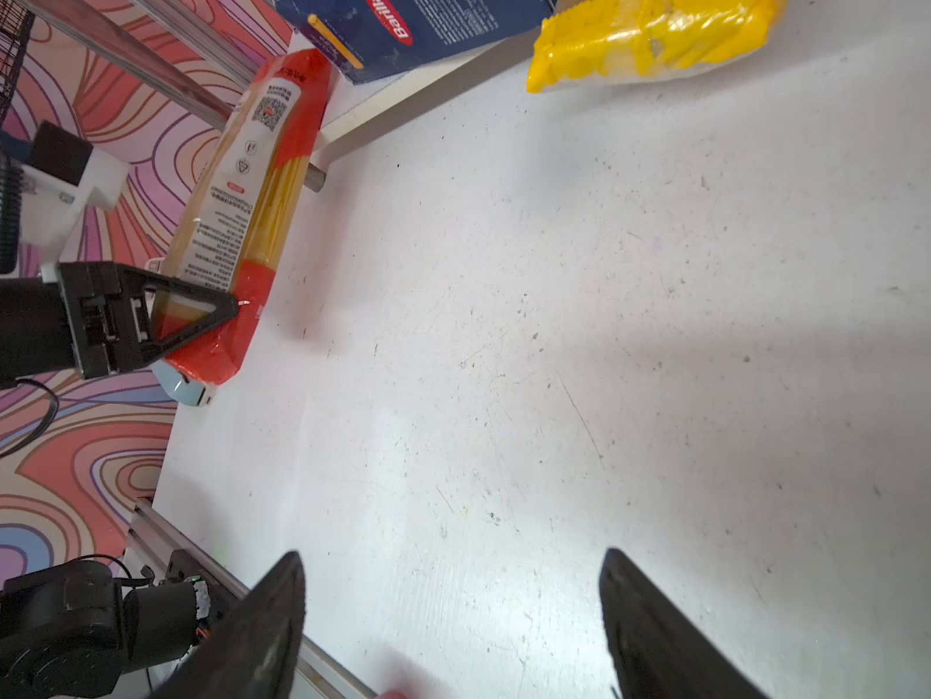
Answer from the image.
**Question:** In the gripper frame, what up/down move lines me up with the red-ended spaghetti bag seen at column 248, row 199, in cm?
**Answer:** up: 5cm

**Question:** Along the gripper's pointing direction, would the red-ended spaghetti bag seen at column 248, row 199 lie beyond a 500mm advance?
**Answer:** no

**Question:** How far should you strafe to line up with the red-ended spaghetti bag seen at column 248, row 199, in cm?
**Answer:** left: 16cm

